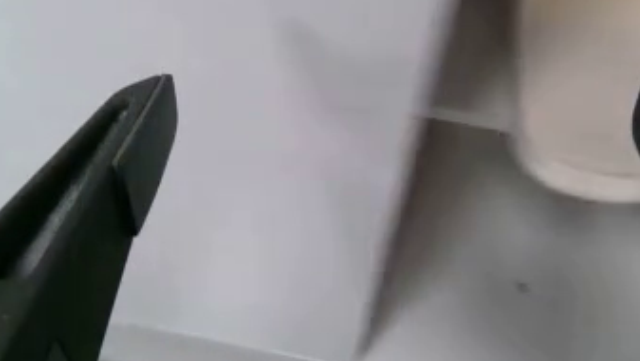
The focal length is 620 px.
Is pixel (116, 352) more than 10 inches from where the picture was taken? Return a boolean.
True

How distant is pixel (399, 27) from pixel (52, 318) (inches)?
5.0

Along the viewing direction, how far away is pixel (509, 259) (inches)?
20.4

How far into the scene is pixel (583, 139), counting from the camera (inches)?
11.5

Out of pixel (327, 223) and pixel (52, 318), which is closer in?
pixel (52, 318)

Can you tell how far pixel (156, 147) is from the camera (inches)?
4.8

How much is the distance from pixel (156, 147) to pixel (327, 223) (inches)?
6.7

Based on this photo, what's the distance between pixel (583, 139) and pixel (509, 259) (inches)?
9.6

